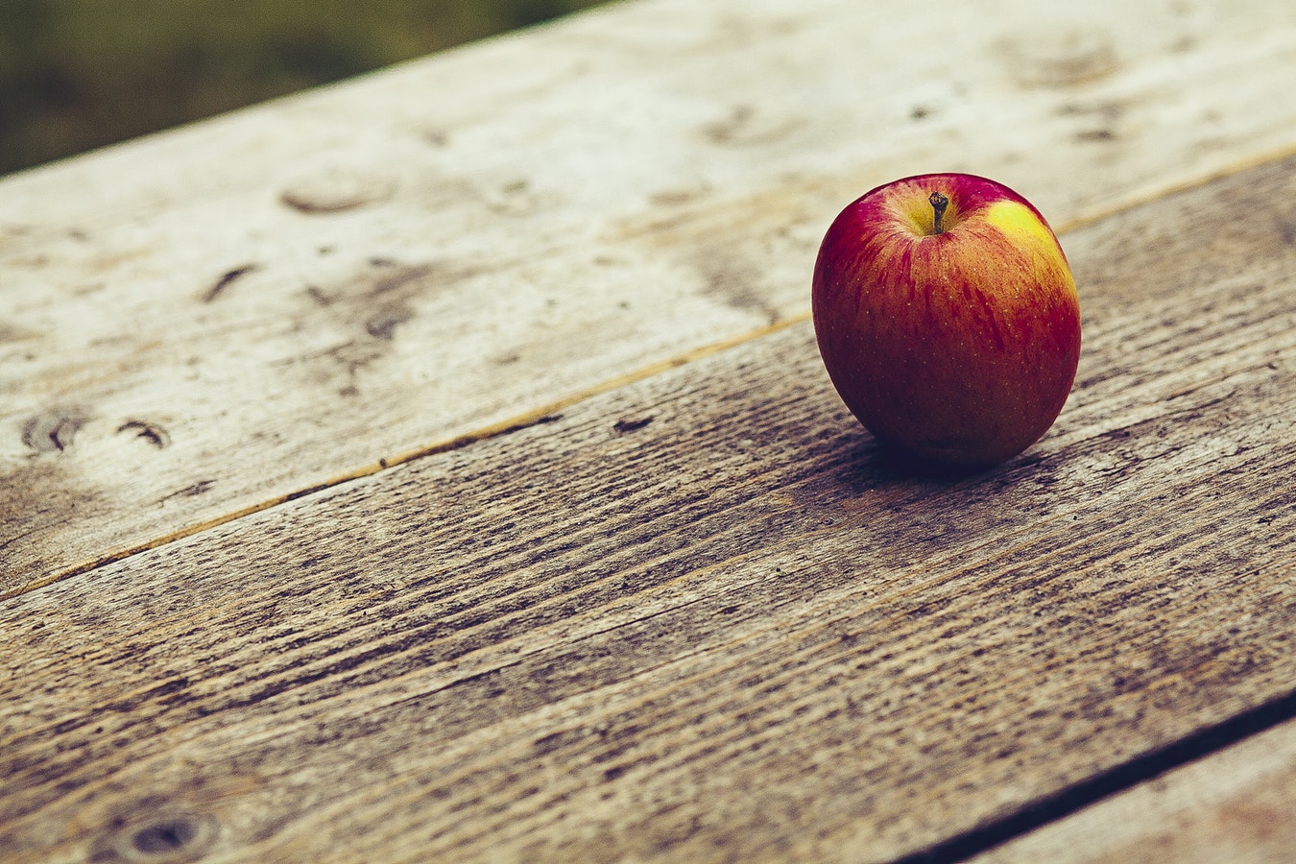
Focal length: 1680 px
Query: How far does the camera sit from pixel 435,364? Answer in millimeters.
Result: About 533 mm from the camera.
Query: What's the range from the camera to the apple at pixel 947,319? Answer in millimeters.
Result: About 440 mm from the camera.
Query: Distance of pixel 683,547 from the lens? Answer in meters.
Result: Its depth is about 0.449 m.
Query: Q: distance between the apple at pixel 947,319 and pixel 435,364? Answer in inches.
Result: Best guess: 6.8 in.
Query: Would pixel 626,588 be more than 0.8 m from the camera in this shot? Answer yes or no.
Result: no
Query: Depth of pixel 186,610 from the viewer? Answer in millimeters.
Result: Depth: 447 mm.
